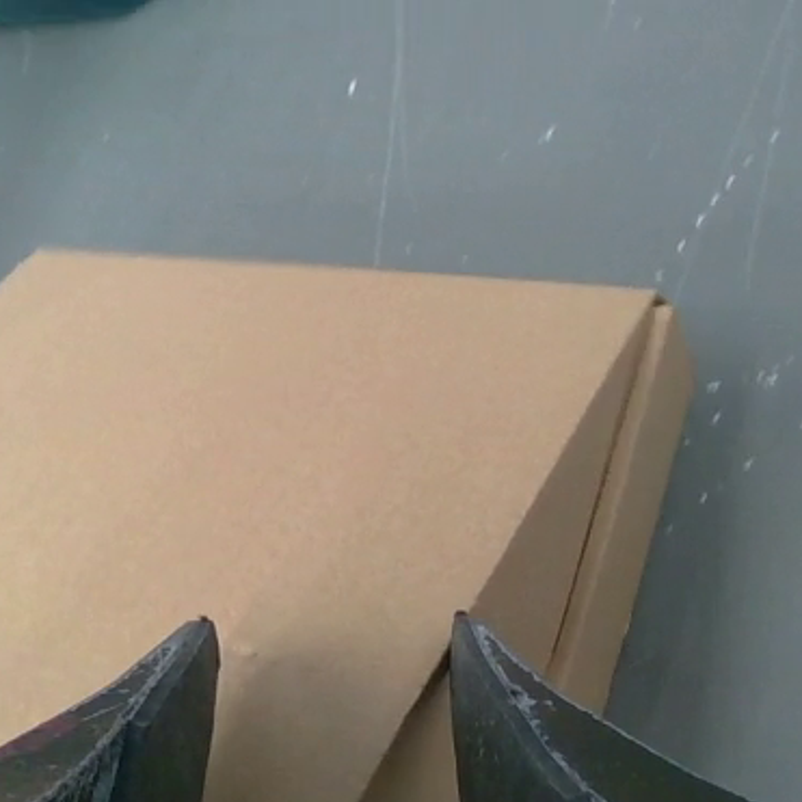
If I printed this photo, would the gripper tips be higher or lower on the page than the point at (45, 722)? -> higher
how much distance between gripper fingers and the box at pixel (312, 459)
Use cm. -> approx. 7.0 cm
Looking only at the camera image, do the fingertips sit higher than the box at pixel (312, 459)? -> no
